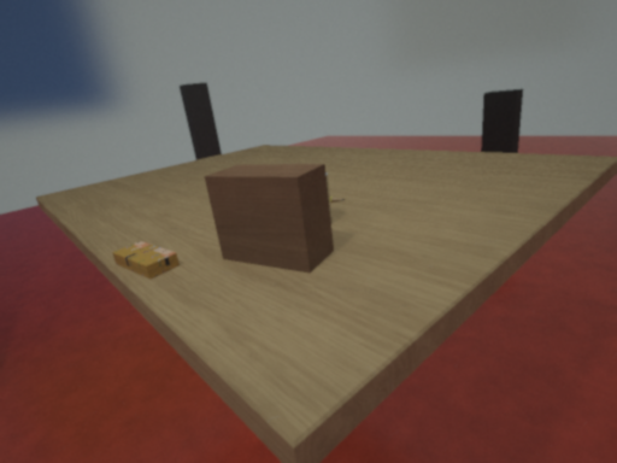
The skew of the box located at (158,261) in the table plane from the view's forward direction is 48 degrees.
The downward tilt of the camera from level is 21 degrees.
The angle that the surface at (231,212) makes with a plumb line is 0 degrees.
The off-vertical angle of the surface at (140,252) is 90 degrees.
